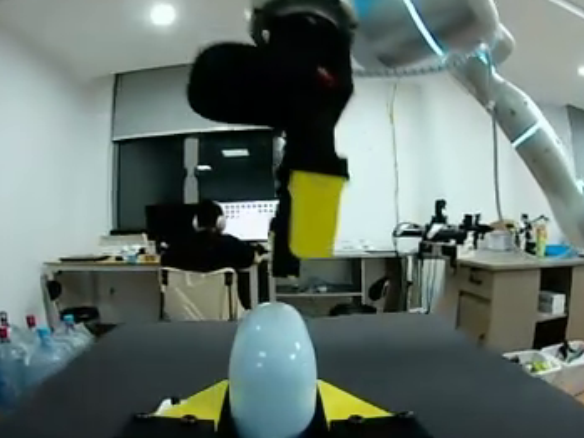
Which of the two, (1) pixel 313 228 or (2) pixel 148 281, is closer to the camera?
(1) pixel 313 228

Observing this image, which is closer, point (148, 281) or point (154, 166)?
point (148, 281)

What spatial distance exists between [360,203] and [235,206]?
1.006 metres

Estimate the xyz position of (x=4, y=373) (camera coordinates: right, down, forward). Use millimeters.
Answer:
(-1377, 711, 1143)

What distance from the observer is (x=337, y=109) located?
226 millimetres

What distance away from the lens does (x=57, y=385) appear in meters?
0.351

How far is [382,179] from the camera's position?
2854 mm

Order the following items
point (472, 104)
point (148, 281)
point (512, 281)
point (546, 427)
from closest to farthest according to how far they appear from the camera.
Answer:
point (546, 427) → point (512, 281) → point (148, 281) → point (472, 104)

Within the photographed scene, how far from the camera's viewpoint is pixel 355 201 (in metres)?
2.839

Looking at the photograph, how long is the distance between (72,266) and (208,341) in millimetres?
2134

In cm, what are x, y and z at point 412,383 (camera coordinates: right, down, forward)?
(15.7, 20.7, 39.7)

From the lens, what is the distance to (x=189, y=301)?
68.62 inches

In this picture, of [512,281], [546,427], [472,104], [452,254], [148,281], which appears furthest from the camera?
[472,104]

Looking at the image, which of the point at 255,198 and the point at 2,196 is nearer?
the point at 2,196

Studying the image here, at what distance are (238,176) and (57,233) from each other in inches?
63.43

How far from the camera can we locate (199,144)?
3044mm

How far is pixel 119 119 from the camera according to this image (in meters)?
2.918

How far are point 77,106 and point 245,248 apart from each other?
215.7 cm

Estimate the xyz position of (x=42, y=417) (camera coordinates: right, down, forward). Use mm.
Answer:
(-273, 212, 268)

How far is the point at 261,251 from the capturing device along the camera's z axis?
101.17 inches

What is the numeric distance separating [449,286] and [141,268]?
2.051 m

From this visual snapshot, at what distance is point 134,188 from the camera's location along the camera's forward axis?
2990 millimetres

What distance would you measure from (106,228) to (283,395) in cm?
324.9
